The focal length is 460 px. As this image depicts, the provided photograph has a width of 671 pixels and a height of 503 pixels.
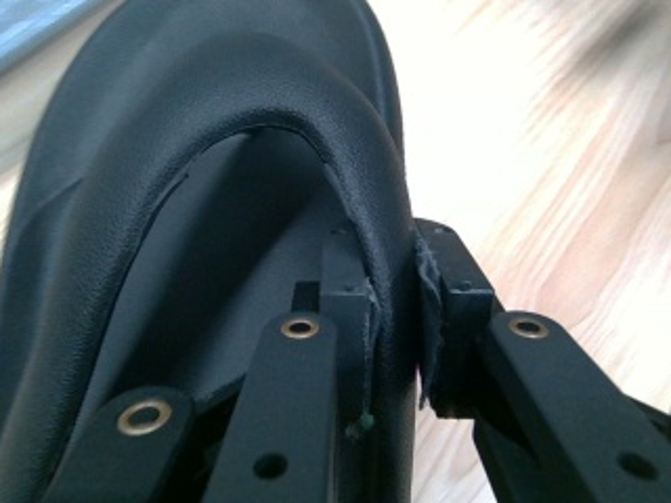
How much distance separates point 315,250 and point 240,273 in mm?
23

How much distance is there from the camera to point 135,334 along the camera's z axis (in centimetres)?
11.4

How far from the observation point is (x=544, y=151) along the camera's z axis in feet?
0.689

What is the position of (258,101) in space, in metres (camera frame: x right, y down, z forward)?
(-0.015, -0.029, 0.088)

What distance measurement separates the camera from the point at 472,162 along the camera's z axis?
0.671 ft

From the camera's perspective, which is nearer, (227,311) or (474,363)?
(474,363)

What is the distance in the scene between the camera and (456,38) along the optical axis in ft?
0.745

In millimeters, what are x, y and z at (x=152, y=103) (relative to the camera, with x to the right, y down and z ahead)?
(-36, -29, 88)

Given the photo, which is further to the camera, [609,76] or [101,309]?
[609,76]

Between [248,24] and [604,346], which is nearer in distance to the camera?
[248,24]

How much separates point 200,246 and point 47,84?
0.431 feet

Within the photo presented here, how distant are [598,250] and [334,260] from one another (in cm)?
15.8

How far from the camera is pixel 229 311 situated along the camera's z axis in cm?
12.8

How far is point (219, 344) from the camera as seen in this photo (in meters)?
0.124

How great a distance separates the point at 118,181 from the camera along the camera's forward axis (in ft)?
0.278

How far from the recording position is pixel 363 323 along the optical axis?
7.8cm

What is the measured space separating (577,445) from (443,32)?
0.731ft

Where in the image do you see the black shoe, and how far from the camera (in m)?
(189, 158), 0.089 m
